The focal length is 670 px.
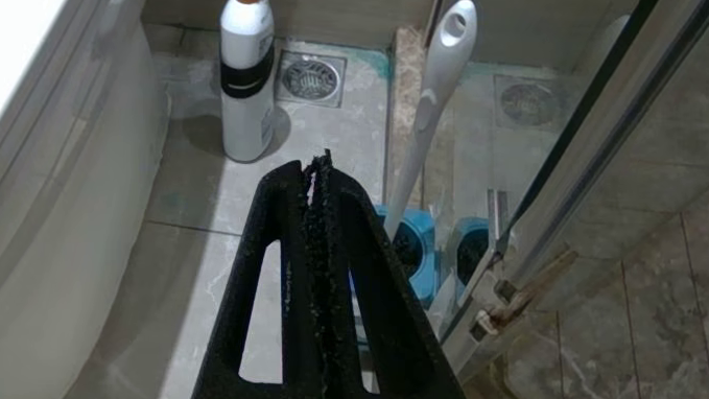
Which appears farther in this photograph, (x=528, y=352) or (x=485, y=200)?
(x=528, y=352)

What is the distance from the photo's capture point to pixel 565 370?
79.1cm

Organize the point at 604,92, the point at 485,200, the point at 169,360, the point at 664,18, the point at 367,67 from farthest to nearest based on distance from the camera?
the point at 367,67, the point at 169,360, the point at 485,200, the point at 604,92, the point at 664,18

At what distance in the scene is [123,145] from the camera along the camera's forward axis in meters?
0.754

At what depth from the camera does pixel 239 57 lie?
0.756 metres

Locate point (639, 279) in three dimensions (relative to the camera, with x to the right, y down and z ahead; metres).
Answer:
(0.328, 0.095, 0.845)

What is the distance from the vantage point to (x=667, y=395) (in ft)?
2.623

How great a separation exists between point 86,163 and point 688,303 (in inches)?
28.38

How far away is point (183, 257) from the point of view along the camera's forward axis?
833 mm

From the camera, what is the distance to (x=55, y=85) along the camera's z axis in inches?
16.32

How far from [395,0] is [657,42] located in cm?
71.6

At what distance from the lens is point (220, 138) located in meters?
0.943

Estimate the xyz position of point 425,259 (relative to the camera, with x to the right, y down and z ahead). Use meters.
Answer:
(0.063, 0.058, 0.651)

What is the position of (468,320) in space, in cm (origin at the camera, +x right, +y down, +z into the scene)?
(8.4, 9.4, 53.4)

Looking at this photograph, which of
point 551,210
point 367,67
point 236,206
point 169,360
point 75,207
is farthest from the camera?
point 367,67

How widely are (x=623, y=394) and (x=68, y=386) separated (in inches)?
24.57

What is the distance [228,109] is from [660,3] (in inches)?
24.51

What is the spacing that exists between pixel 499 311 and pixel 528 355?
0.321 meters

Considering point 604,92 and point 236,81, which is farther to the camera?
point 236,81

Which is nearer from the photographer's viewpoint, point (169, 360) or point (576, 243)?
point (576, 243)

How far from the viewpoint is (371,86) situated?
1013 millimetres

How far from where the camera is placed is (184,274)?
0.820 metres

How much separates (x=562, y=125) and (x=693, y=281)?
0.588m
